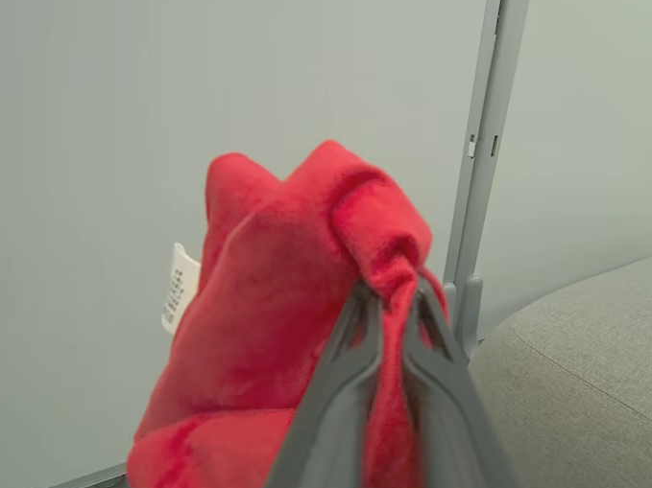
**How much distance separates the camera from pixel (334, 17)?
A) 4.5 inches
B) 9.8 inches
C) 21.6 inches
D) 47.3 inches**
C

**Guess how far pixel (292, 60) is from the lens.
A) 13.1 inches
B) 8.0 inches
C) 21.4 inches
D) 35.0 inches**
C

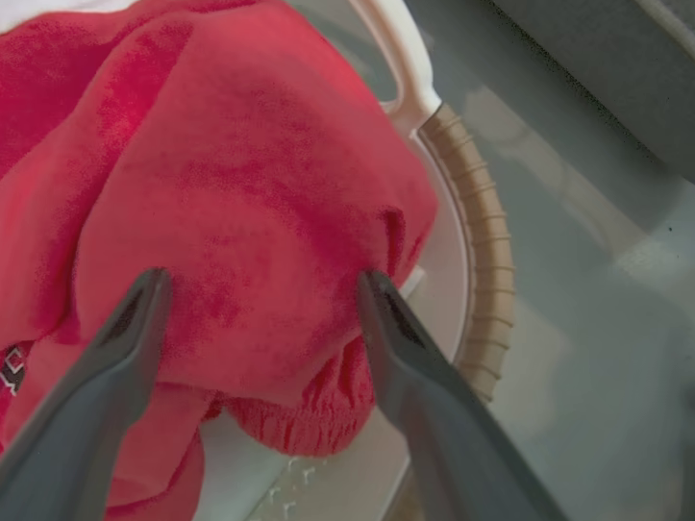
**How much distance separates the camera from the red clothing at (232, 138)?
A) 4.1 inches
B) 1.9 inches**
A

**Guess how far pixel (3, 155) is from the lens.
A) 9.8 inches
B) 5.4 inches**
B

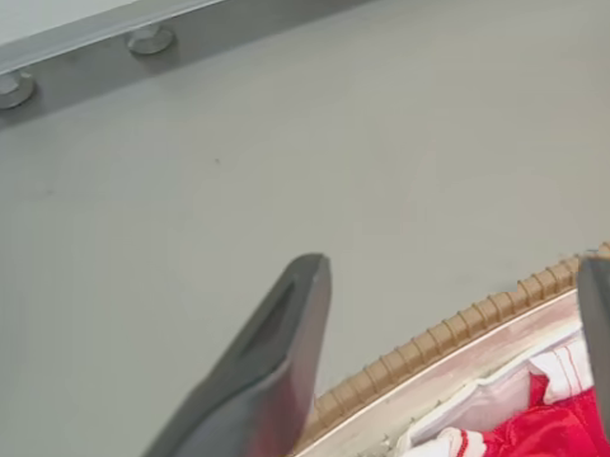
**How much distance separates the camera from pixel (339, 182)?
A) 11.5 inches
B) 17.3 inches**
B

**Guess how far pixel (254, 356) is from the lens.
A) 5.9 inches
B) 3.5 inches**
B

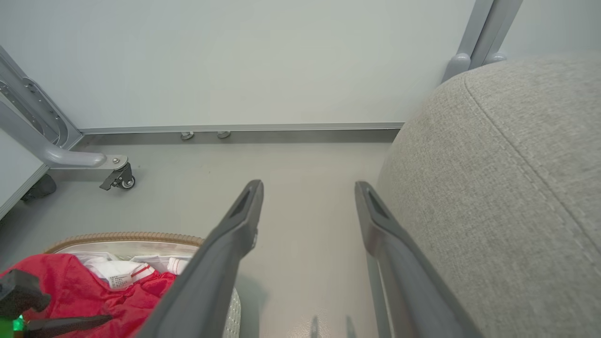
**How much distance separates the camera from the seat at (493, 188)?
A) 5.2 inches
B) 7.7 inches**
A

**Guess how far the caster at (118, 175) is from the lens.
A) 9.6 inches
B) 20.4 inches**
B

